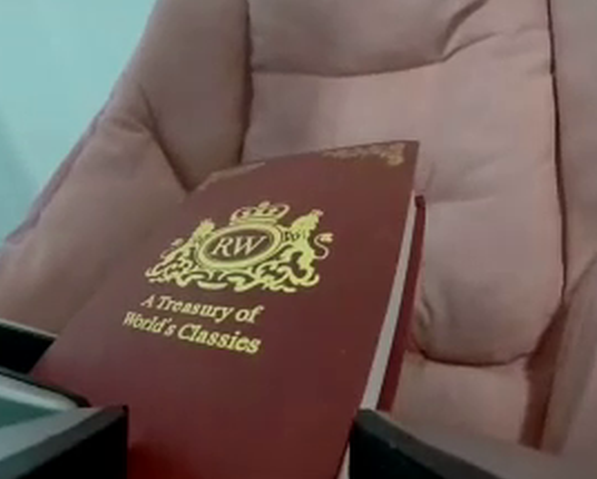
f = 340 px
[request] How far from the camera would you say the spot at column 286, row 255 is? No need to be exact.
[reply] ~12 cm
[request] Say which is more distant from the camera: the spot at column 312, row 235 or the spot at column 243, row 23.
[reply] The spot at column 243, row 23
[request] Quick one: depth of the spot at column 493, row 38? No need to be exact.
[reply] ~32 cm
[request] depth of the spot at column 105, row 241
No need to be exact.
[reply] ~30 cm
[request] Can you tell how far the spot at column 110, row 319 is from the camera? No need to be exact.
[reply] ~12 cm
[request] How far away from the viewer does the spot at column 172, row 5 sit? No need to be exact.
[reply] ~42 cm
